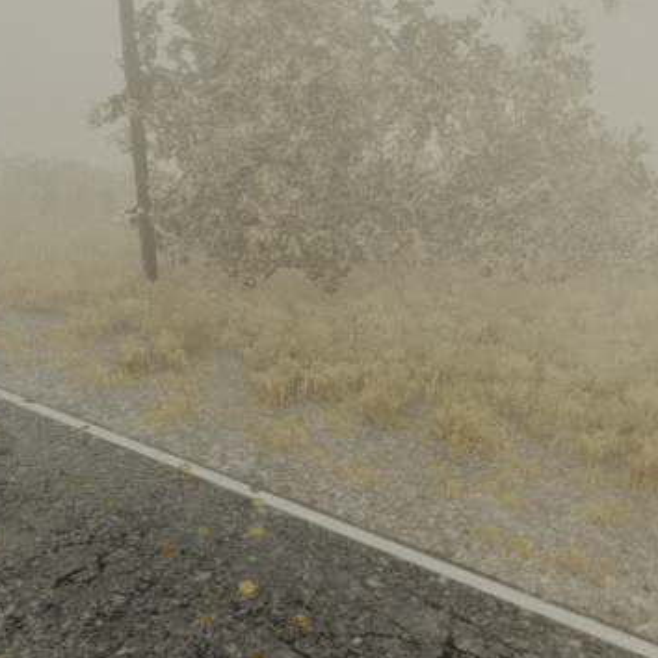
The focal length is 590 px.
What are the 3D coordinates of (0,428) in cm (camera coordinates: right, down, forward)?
(-383, 121, 712)

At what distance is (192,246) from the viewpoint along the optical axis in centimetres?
1319

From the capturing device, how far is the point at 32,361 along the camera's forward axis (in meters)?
9.55

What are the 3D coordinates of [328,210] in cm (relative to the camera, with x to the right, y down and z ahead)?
(2, -225, 1225)

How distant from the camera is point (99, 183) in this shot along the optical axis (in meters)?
22.1

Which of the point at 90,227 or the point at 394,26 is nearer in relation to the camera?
the point at 90,227

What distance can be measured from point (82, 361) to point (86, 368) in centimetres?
12

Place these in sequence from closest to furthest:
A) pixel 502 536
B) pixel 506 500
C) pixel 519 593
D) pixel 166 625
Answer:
pixel 166 625 < pixel 519 593 < pixel 502 536 < pixel 506 500

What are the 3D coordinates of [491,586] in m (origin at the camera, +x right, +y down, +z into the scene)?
(1.33, 2.11, 4.56)

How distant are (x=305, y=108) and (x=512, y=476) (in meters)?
7.18

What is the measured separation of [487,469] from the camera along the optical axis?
648 cm

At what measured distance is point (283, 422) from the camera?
24.7ft

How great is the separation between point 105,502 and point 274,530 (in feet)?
5.55

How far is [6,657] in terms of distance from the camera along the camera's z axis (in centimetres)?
387

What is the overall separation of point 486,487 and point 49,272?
1074 centimetres

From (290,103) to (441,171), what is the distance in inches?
113

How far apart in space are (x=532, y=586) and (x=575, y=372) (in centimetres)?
495

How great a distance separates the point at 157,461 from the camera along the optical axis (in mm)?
6438

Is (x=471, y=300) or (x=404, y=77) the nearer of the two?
(x=404, y=77)

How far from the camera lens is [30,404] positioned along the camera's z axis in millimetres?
7822

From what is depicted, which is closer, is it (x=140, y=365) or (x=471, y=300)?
(x=140, y=365)

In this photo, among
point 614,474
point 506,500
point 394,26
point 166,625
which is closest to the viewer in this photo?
point 166,625
